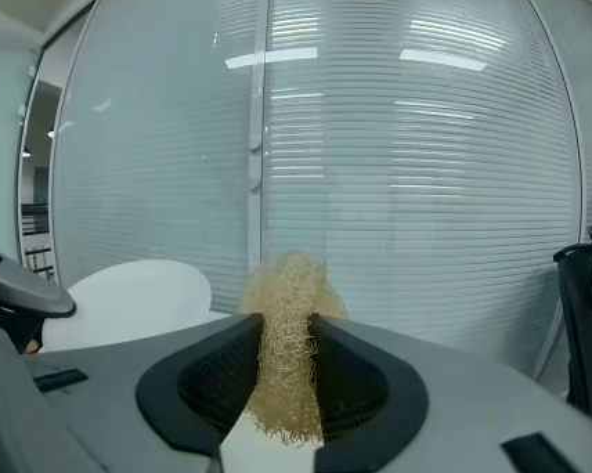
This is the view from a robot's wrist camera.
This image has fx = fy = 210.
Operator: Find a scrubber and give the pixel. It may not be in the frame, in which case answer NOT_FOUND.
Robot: [285, 360]
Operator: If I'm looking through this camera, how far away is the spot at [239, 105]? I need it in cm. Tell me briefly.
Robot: 46.0 centimeters, roughly.
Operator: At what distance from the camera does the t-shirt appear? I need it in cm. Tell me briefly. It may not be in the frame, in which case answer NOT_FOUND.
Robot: NOT_FOUND
